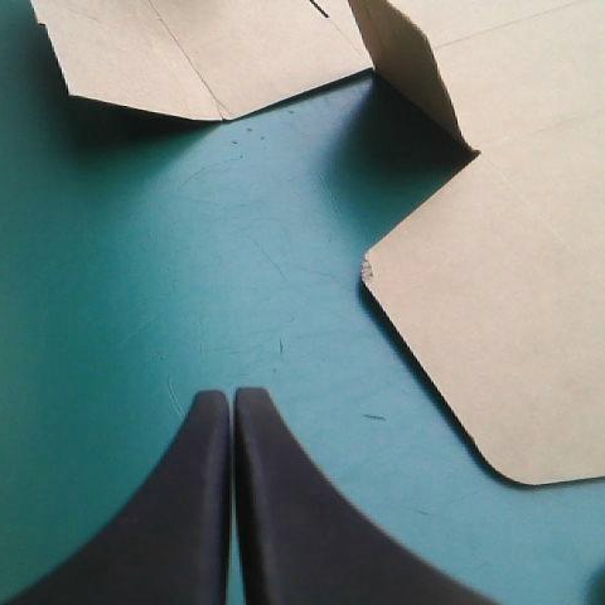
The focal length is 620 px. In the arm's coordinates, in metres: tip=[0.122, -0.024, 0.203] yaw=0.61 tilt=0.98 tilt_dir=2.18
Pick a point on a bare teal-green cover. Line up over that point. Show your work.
Bare teal-green cover: at (17, 316)
Spot straight below the gripper: (236, 573)
Error right in the picture ≈ -0.103 m
Error up in the picture ≈ 0.117 m
Picture right, in the arm's axes = (cos(yaw), sin(yaw)) = (cos(0.61), sin(0.61)) = (0.820, 0.573)
Picture up, in the arm's axes = (-sin(yaw), cos(yaw)) = (-0.573, 0.820)
Move = error right × picture right + error up × picture up = -0.103 × (0.820, 0.573) + 0.117 × (-0.573, 0.820) = (-0.152, 0.037) m
Goal = tip + move = (0.122, -0.024) + (-0.152, 0.037) = (-0.030, 0.013) m
Length of the move = √((-0.152)² + 0.037²) = 0.156 m
Lined up to begin with (within 0.02 m)? 0.156 ≥ 0.02, so no
